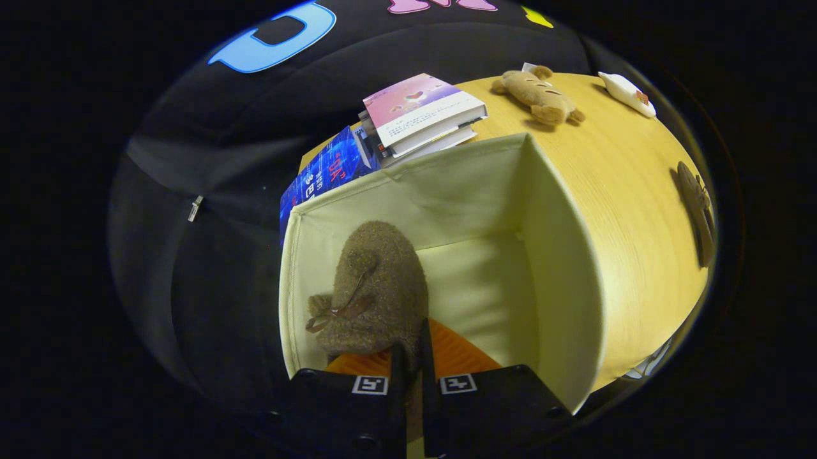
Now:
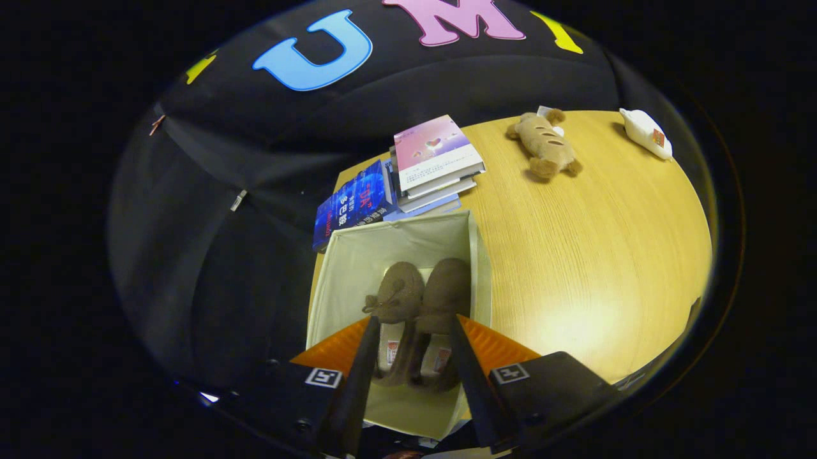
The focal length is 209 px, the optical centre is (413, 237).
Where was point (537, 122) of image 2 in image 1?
[525, 76]
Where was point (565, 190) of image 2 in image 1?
[574, 138]
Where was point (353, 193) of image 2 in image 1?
[320, 169]
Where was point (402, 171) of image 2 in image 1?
[381, 127]
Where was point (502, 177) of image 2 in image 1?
[501, 128]
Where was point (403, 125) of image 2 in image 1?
[372, 91]
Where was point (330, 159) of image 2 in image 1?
[290, 143]
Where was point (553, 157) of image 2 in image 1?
[556, 104]
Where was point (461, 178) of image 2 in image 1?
[459, 126]
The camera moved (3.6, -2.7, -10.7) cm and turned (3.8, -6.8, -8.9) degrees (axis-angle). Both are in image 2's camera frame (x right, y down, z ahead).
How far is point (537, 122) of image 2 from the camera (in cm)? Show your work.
Match in image 1: (525, 76)
Lens distortion: too large to triangulate
Estimated depth ~ 35.5 cm
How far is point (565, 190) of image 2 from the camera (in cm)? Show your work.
Match in image 1: (574, 138)
Lens distortion: too large to triangulate
Estimated depth ~ 33.1 cm
